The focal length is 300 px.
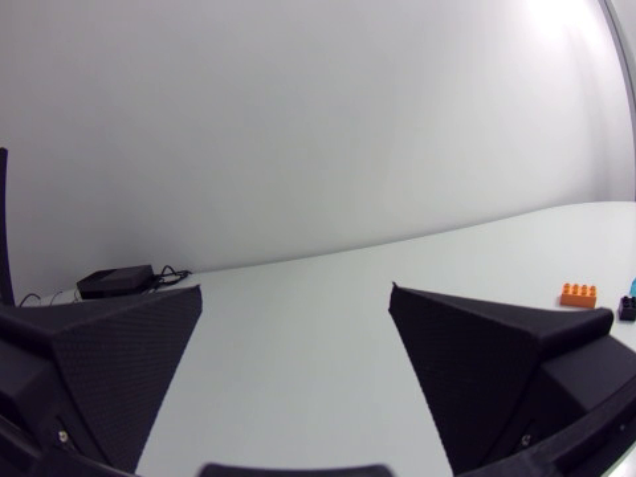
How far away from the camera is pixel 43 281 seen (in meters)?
0.840

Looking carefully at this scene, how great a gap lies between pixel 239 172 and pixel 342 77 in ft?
1.204

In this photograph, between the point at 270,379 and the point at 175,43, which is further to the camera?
the point at 175,43

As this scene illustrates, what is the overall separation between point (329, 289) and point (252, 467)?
0.400 metres

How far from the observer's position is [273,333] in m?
0.462

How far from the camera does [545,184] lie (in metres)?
0.769

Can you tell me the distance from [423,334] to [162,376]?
8.2 centimetres

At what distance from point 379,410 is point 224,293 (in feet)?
1.532

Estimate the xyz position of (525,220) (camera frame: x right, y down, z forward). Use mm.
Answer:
(602, -39, 720)

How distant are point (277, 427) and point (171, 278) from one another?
2.131 feet

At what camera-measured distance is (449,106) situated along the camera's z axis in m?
0.707

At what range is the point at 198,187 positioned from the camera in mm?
759

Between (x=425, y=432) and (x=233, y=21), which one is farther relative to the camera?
(x=233, y=21)

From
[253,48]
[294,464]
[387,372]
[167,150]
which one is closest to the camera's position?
[294,464]

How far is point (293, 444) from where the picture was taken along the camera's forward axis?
0.797 ft

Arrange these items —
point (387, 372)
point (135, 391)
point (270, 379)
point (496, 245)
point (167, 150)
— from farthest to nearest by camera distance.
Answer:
point (167, 150)
point (496, 245)
point (270, 379)
point (387, 372)
point (135, 391)

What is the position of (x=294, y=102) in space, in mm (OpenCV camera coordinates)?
(-55, -341, 703)

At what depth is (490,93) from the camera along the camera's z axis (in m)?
0.694

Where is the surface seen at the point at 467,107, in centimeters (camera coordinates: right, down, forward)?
(42.3, -35.1, 70.8)

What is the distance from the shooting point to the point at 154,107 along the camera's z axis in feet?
2.265

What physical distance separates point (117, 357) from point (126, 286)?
0.770 m

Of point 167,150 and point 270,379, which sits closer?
point 270,379

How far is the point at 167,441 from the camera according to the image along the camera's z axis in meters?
0.242
